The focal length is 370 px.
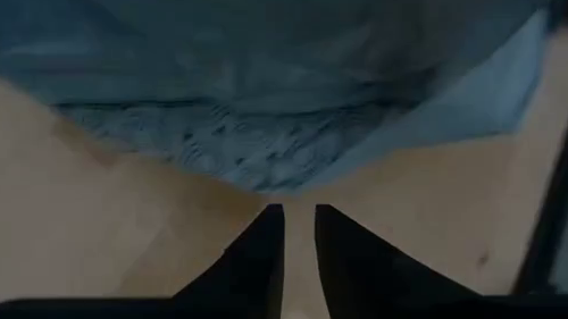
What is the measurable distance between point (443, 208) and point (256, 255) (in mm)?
196

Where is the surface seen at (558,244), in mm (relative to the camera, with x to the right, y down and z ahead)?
(176, 55, 242)

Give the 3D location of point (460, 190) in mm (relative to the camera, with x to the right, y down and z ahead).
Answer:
(114, 20, 242)

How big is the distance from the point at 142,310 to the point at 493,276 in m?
0.247

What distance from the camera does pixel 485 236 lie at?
0.773 feet

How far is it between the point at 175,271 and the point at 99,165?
0.244 ft

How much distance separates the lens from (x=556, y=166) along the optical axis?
0.261 metres

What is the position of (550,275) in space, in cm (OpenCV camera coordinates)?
(16.5, 7.2, 23.4)

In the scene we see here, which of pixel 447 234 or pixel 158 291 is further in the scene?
pixel 447 234

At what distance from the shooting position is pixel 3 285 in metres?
0.179

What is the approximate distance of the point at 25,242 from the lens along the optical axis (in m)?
0.187

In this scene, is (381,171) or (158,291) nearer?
(158,291)

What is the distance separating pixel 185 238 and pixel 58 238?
0.219ft

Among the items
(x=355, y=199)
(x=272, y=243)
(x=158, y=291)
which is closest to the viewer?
(x=272, y=243)

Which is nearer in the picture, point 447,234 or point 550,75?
point 447,234

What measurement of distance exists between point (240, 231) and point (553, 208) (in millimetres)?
208

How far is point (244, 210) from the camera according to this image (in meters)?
0.212

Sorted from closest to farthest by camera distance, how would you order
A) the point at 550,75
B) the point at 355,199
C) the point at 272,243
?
1. the point at 272,243
2. the point at 355,199
3. the point at 550,75

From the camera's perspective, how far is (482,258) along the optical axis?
0.758 ft

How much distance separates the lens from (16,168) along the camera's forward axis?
7.71 inches

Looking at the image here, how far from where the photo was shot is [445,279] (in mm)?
63

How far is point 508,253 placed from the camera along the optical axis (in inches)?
9.24

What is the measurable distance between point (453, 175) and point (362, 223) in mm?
72
